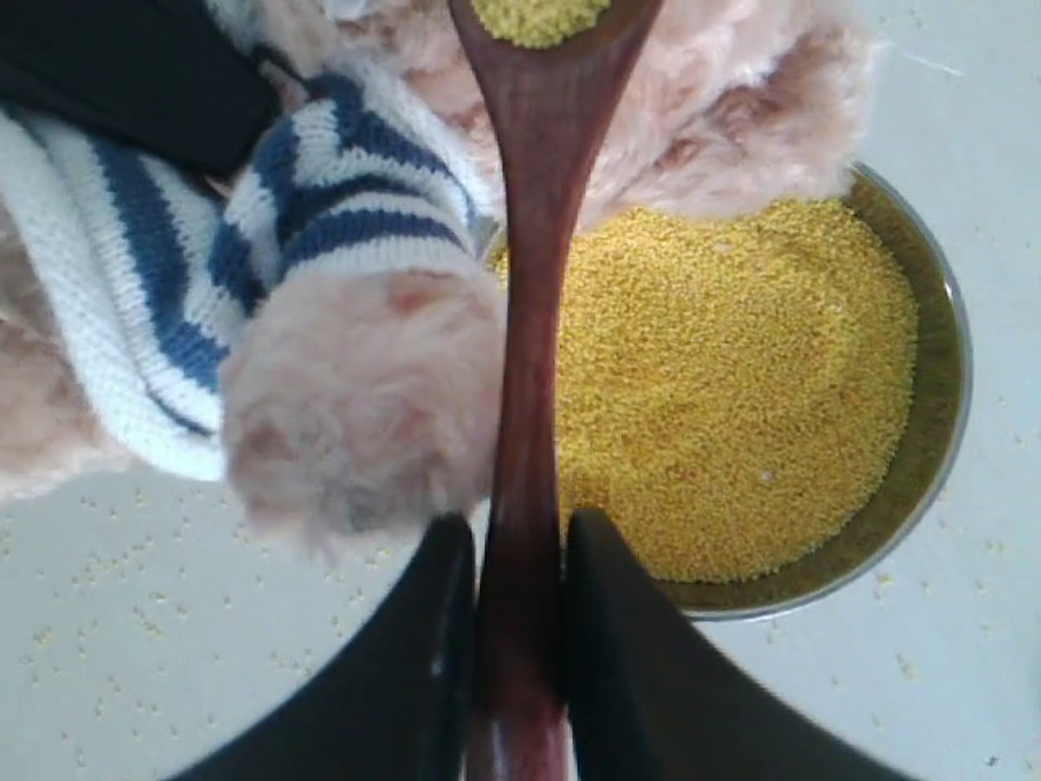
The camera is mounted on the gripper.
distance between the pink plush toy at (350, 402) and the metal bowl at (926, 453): 174 mm
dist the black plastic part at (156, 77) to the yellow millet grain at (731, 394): 173 mm
